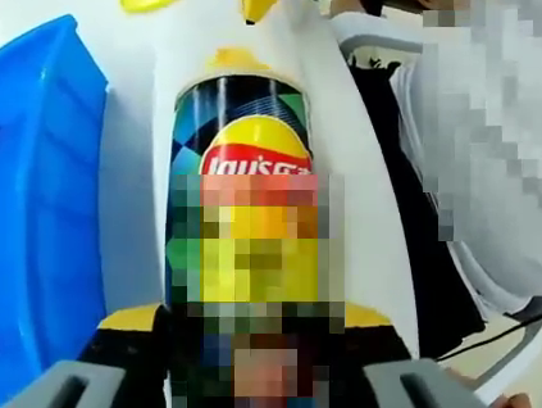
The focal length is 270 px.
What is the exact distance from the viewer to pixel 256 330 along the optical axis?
0.079 meters

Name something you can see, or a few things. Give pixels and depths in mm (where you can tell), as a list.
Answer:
- chip container [244, 185]: 87 mm
- blue box [5, 211]

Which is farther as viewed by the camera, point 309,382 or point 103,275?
point 103,275

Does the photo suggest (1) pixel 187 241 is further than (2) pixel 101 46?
No

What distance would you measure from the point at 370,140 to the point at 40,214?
7.58 inches

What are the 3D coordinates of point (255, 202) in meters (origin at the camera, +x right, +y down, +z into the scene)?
(-0.005, -0.001, 0.086)

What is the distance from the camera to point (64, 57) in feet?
0.325

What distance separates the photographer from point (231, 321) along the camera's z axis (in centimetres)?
7.9

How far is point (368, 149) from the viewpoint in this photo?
0.551 feet

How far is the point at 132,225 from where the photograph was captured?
14.7cm

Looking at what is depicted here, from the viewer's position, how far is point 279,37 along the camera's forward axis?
0.186 meters

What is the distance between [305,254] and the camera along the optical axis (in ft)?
0.284

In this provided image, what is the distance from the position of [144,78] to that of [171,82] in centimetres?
2.4

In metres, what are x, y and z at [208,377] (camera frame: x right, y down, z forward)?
(-0.019, 0.058, 0.075)

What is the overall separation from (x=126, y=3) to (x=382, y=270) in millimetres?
324

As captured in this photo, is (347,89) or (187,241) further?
(347,89)

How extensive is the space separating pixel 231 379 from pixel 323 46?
22.0 cm

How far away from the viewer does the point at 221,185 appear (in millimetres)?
87
